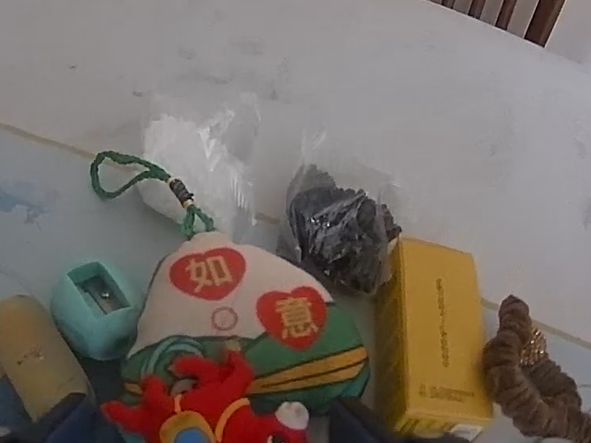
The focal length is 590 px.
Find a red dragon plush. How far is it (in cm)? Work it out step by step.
Pixel: (203, 434)
Edges: (127, 439), (308, 416)
Size in the image = √((308 − 127)² + (439 − 416)²) = 182 px
Real size ≈ 4.9 cm
Distance = focal length × real size ÷ size in the image = 590 × 4.9 ÷ 182 = 15.9 cm
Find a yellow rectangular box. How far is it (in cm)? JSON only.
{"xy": [428, 316], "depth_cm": 18.5}
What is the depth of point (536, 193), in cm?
28.2
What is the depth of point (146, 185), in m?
0.235
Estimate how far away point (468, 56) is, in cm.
37.3
